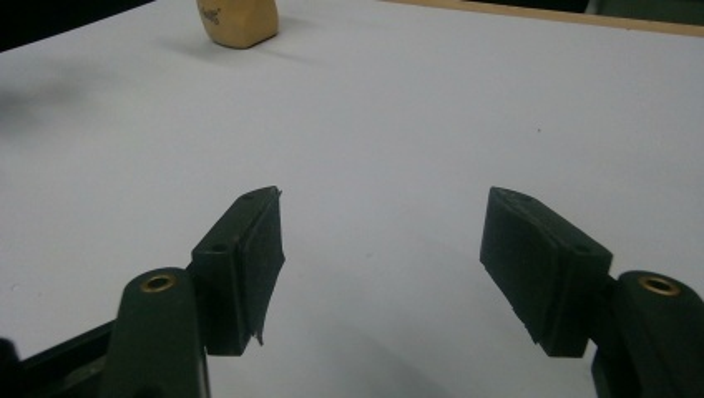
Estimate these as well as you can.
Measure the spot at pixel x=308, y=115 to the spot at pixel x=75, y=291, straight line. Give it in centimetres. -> 17.4
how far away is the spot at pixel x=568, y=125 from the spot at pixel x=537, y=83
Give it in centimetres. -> 5.5
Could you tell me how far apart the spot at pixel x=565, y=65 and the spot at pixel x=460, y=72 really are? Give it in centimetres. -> 7.9
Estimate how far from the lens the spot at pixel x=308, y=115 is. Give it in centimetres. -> 26.6
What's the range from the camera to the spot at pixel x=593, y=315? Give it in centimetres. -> 7.1
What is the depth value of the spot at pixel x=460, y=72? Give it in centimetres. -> 28.9
